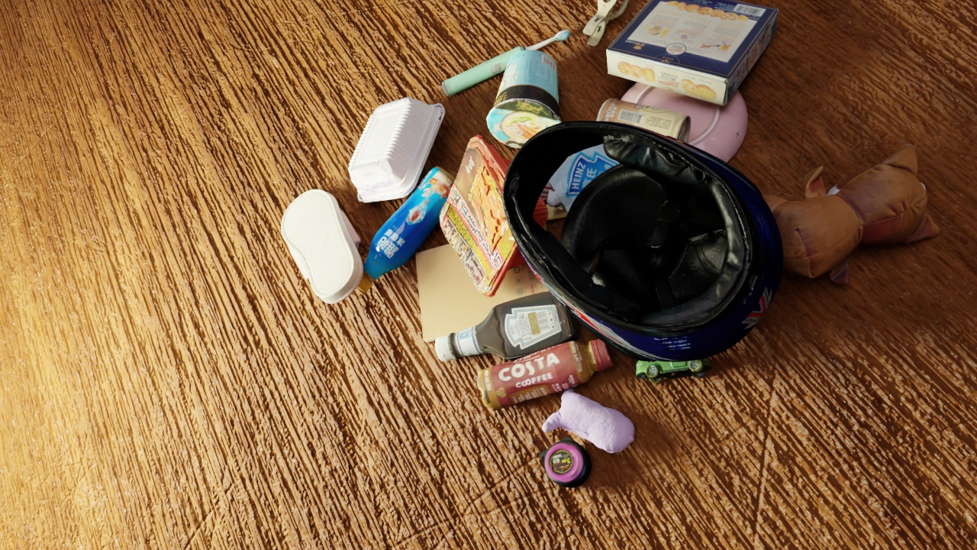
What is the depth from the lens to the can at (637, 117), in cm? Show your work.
Opposite edges: (600, 107), (690, 129)
Real span across the line of sight ≈ 12.5 cm
Apparent span = sqrt((690 - 600)^2 + (129 - 107)^2) = 93 px
Focal length ≈ 700 px
Distance = focal length * real span / apparent span = 700 * 12.5 / 93 = 94.1 cm
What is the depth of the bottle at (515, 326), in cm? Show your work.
Opposite edges: (436, 355), (568, 311)
Real span across the line of sight ≈ 19.0 cm
Apparent span = sqrt((568 - 436)^2 + (355 - 311)^2) = 139 px
Distance = focal length * real span / apparent span = 700 * 19.0 / 139 = 95.7 cm
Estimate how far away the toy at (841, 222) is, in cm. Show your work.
Opposite edges: (781, 238), (927, 195)
Real span across the line of sight ≈ 18.3 cm
Apparent span = sqrt((927 - 781)^2 + (238 - 195)^2) = 152 px
Distance = focal length * real span / apparent span = 700 * 18.3 / 152 = 84.3 cm
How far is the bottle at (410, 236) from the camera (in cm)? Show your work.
Opposite edges: (452, 178), (358, 286)
Real span across the line of sight ≈ 21.8 cm
Apparent span = sqrt((452 - 358)^2 + (286 - 178)^2) = 143 px
Distance = focal length * real span / apparent span = 700 * 21.8 / 143 = 106.7 cm
